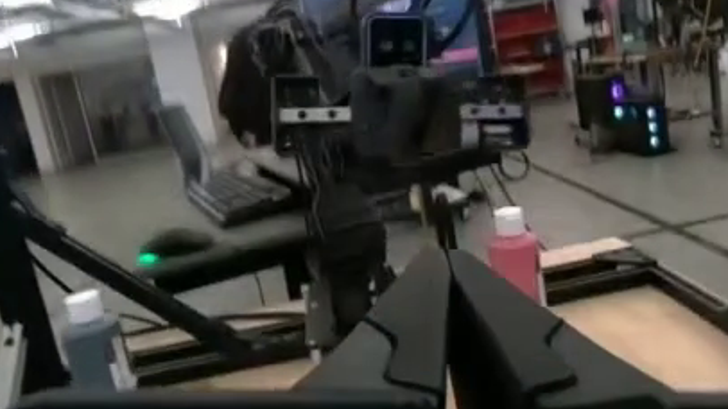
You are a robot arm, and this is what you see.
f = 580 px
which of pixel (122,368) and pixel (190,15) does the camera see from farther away pixel (190,15)
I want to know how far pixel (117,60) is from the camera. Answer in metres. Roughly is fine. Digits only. 4.9
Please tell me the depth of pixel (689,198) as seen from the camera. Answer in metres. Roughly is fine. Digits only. 3.6
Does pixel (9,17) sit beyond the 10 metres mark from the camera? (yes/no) no
